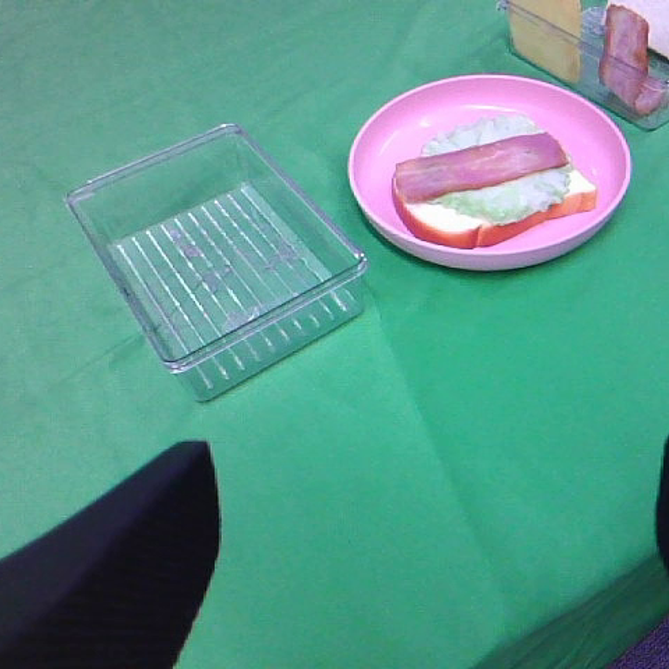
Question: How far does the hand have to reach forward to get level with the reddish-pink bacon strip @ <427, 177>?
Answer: Around 0.406 meters to go.

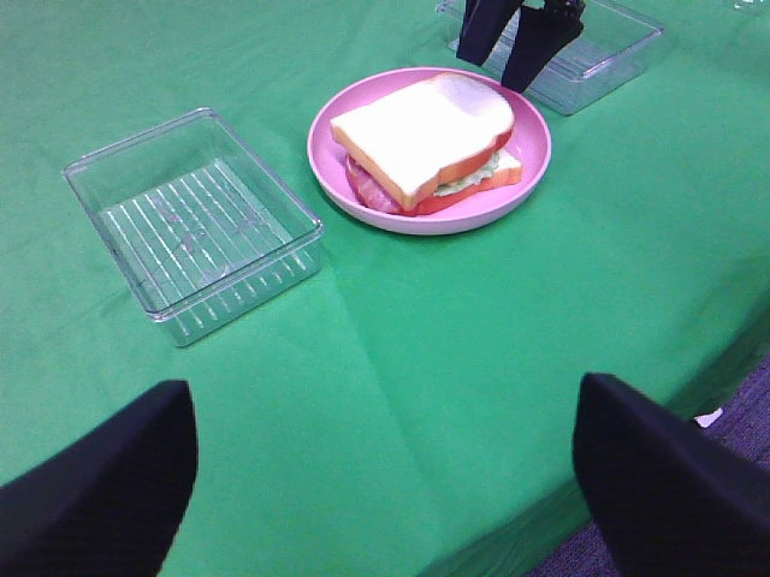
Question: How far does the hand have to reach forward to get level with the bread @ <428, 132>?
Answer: Around 0.392 meters to go.

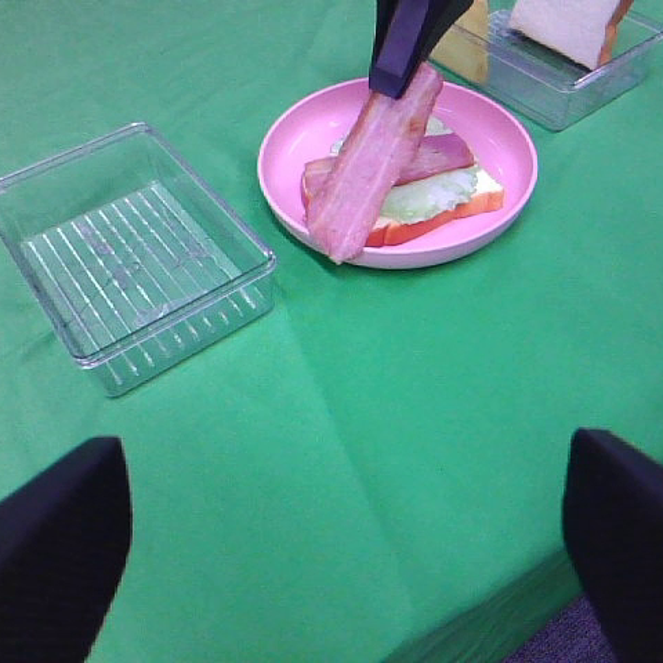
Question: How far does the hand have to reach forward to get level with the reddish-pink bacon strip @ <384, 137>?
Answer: Around 0.333 meters to go.

